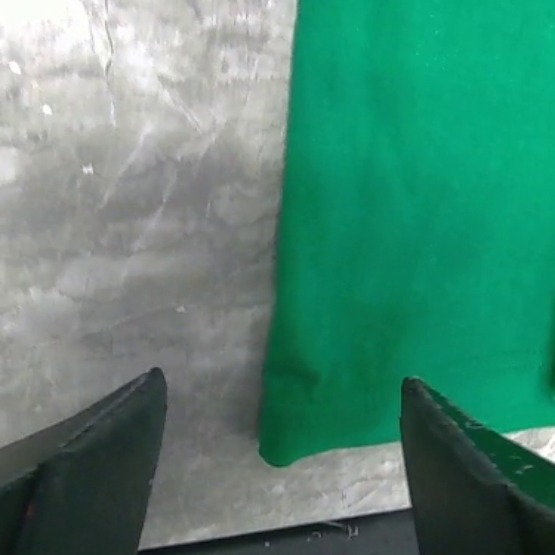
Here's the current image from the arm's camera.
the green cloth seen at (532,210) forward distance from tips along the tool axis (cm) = 7.3
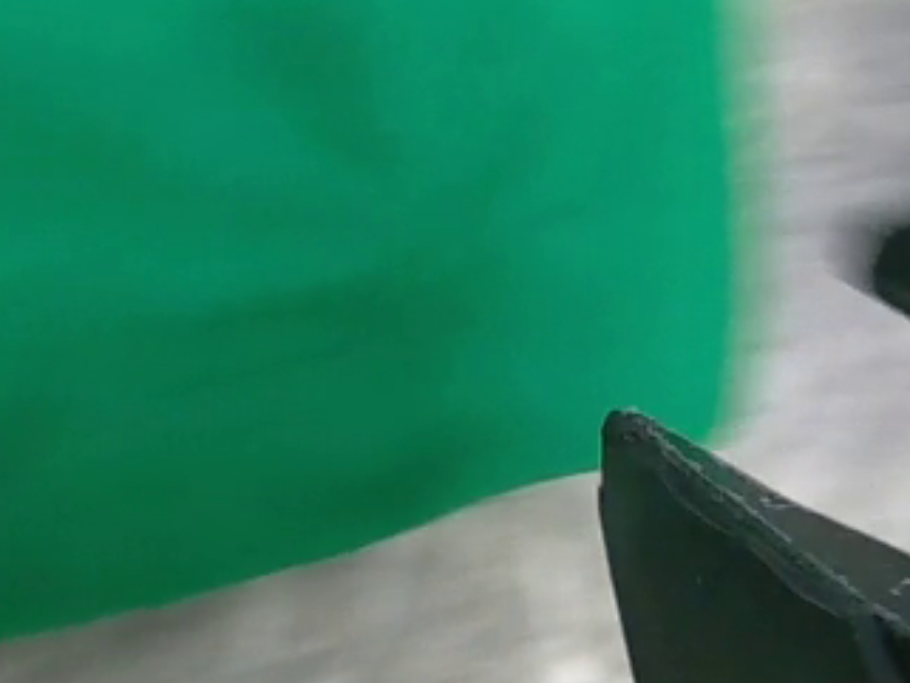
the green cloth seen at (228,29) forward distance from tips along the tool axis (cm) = 10.7
